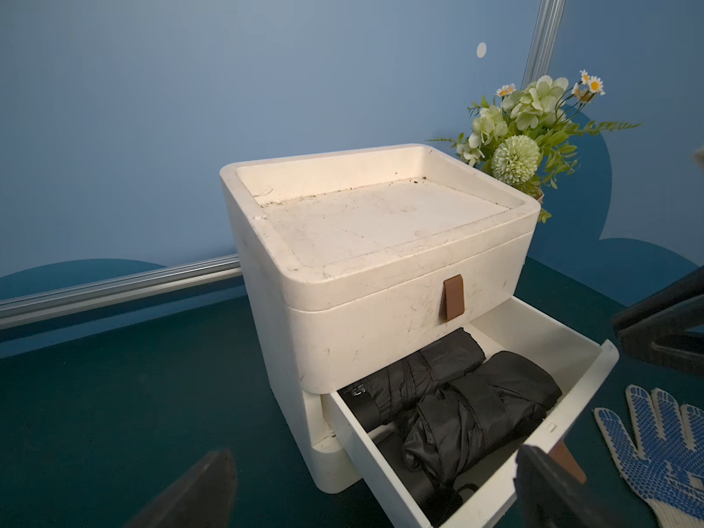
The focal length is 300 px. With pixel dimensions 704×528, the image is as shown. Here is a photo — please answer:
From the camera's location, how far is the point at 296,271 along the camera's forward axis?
17.6 centimetres

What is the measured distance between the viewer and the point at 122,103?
0.427 m

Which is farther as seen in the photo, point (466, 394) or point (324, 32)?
point (324, 32)

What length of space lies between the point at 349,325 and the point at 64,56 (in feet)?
1.532

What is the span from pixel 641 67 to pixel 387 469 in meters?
0.700

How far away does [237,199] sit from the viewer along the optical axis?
24.1cm

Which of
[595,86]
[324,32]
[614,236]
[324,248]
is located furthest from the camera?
[614,236]

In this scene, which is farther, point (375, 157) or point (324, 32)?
point (324, 32)

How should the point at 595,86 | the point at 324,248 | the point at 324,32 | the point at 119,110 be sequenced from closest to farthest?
the point at 324,248 → the point at 595,86 → the point at 119,110 → the point at 324,32

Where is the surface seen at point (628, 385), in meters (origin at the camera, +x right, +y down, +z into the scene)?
(0.386, 0.158, 0.374)

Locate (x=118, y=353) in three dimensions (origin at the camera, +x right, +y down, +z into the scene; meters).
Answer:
(-0.354, 0.128, 0.469)

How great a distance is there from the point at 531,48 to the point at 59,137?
814 mm

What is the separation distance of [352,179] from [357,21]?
0.302 meters

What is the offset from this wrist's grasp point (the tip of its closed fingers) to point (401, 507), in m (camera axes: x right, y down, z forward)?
(0.022, 0.075, 0.069)

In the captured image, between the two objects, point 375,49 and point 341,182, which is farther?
point 375,49

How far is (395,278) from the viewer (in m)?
0.190

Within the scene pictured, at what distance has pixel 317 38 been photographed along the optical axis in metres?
0.476

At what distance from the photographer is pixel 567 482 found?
0.067m

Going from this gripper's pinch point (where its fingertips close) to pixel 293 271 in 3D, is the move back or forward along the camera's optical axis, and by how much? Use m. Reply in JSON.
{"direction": "forward", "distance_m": 0.085}

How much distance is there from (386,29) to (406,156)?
27.4cm

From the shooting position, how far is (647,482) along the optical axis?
0.276 metres

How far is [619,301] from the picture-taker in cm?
56.3

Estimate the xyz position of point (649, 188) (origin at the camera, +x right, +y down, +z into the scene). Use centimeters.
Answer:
(53.0, -12.5, 49.7)

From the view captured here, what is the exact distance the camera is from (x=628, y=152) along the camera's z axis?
1.686 ft

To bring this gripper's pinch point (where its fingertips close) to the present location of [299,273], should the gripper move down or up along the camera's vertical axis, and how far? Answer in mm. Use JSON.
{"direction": "up", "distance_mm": 51}

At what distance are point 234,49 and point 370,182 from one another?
28.0 centimetres

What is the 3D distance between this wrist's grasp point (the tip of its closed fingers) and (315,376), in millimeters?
118
